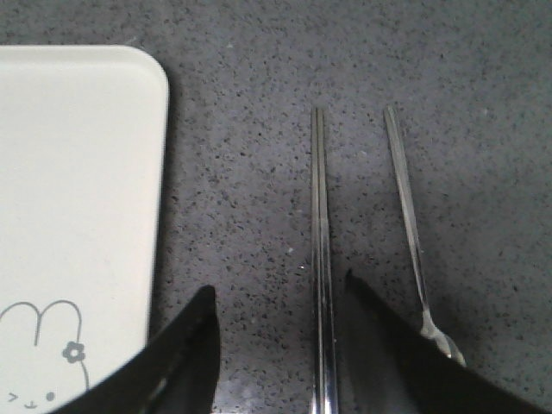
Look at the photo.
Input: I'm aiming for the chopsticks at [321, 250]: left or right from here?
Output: With the gripper as reference, the chopsticks at [321, 250] sits to the right.
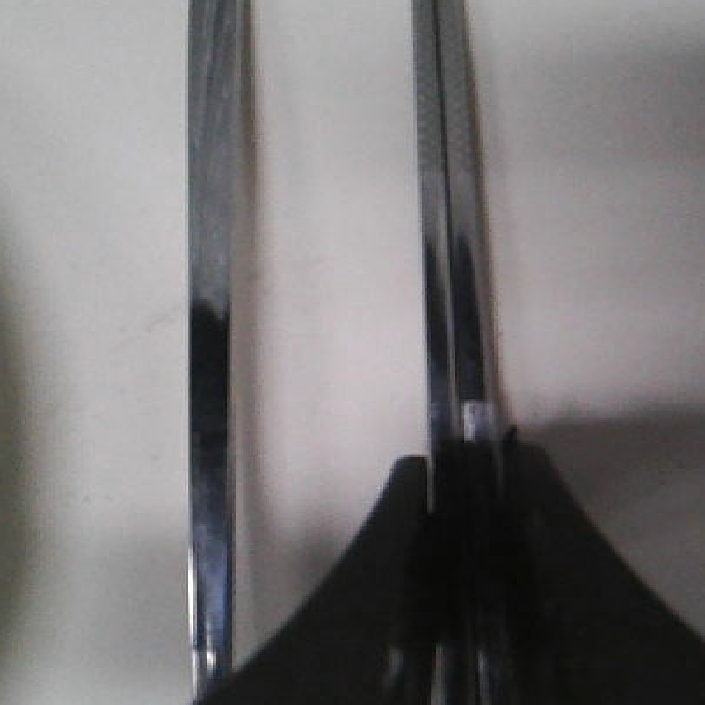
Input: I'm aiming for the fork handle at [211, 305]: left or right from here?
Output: With the gripper as reference, the fork handle at [211, 305] sits to the left.
